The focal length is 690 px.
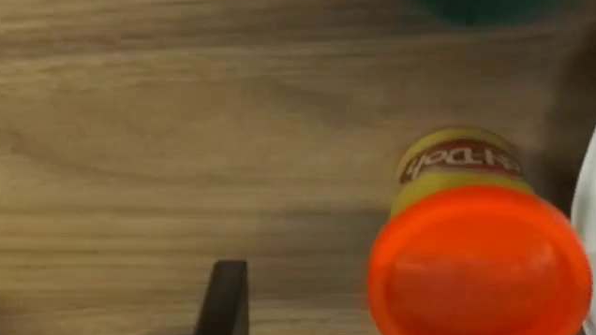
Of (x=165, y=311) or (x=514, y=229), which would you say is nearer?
(x=514, y=229)

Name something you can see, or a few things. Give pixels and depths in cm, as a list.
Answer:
- orange-lidded Play-Doh tub (482,280): 15.0 cm

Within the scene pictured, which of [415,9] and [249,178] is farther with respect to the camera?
[249,178]

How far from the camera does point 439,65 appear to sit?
0.189 m

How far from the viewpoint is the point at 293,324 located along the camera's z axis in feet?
0.781

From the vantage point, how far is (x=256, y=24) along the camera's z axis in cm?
19.0

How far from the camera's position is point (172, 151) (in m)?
0.211

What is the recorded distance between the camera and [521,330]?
152 mm

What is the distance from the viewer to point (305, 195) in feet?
0.700

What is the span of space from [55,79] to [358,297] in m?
0.118

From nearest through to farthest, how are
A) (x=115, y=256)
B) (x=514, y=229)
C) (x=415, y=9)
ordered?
(x=514, y=229)
(x=415, y=9)
(x=115, y=256)

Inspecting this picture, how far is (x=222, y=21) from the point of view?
19.1cm

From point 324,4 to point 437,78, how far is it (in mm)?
37

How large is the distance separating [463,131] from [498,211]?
0.056 m

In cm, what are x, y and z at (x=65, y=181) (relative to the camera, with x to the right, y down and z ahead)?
(-7.5, 0.4, 22.1)

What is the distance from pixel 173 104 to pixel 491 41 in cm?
9.2

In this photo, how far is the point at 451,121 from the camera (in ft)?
0.644

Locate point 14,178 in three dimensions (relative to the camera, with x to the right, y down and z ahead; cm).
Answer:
(-9.1, 0.4, 22.3)
